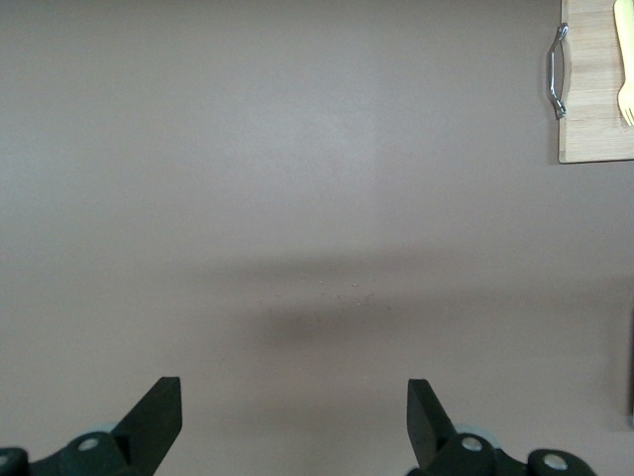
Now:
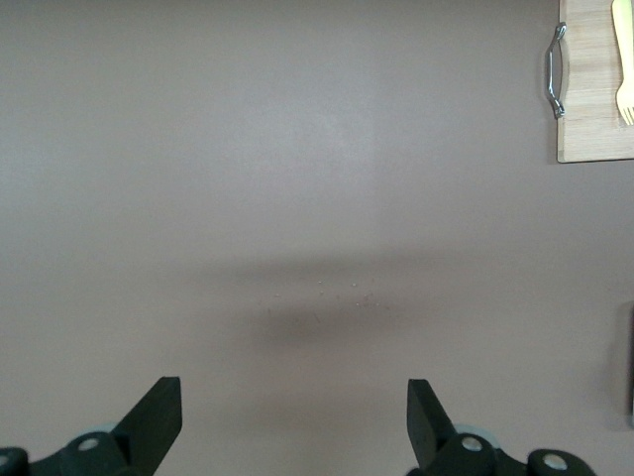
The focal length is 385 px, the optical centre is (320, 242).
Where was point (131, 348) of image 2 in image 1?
[132, 347]
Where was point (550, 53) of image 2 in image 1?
[552, 53]
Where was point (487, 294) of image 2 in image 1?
[488, 294]
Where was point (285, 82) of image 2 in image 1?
[287, 82]
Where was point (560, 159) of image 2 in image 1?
[561, 159]
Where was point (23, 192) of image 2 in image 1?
[24, 191]
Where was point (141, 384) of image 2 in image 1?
[142, 383]
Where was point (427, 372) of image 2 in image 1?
[427, 372]
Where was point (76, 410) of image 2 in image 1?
[77, 409]
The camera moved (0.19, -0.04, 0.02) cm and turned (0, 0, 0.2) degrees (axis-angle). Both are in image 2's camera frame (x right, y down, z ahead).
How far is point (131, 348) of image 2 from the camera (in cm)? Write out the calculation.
Same point in image 1: (132, 347)
Lens distortion: small
Without the rotation = (132, 347) rotated by (0, 0, -0.2) degrees = (132, 348)
Disparity in x = 132 - 131 = 1 px, too small to triangulate
Estimated depth: about 57.2 cm
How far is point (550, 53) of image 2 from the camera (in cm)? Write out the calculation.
Same point in image 1: (552, 53)
Lens distortion: small
Without the rotation = (552, 53) rotated by (0, 0, -0.2) degrees = (551, 52)
Disparity in x = 551 - 550 = 1 px, too small to triangulate
Estimated depth: about 50.2 cm
